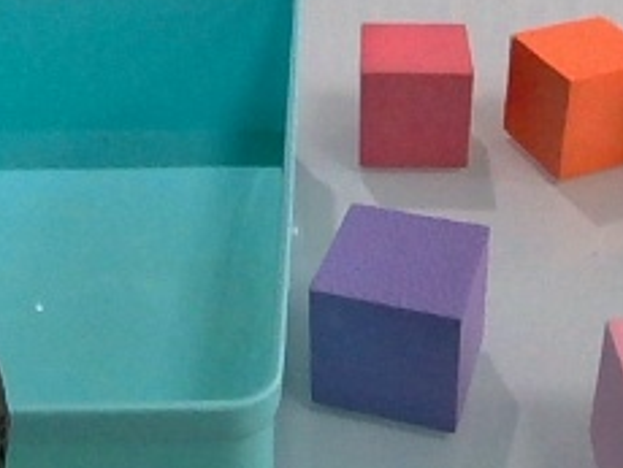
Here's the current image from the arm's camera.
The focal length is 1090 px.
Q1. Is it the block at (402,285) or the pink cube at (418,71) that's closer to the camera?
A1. Should be the block.

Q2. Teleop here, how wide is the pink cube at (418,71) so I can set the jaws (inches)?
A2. Close to 2.3 inches.

